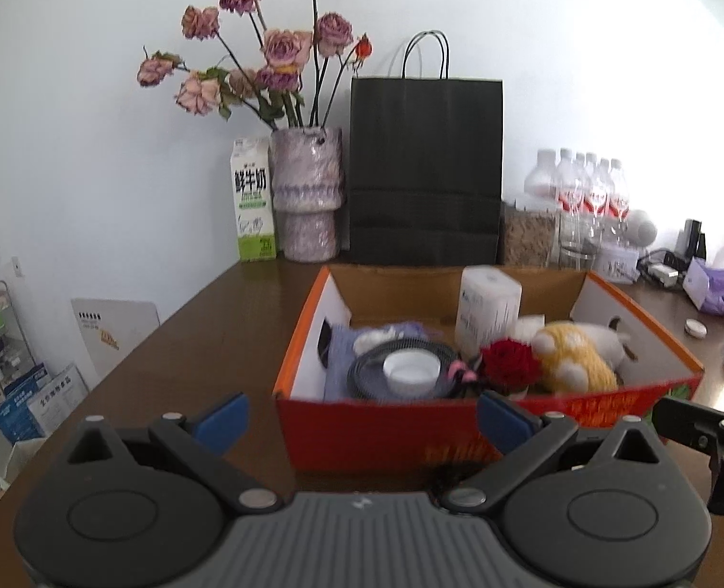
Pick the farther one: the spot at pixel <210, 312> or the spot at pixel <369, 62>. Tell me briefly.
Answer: The spot at pixel <369, 62> is deeper.
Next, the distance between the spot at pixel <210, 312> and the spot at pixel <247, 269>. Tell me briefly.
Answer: About 0.169 m.
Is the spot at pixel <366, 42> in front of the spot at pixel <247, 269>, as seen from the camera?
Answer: yes
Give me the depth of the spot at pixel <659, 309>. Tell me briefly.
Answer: Roughly 0.435 m from the viewpoint.
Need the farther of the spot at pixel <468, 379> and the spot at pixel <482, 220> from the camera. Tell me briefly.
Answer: Farther: the spot at pixel <482, 220>
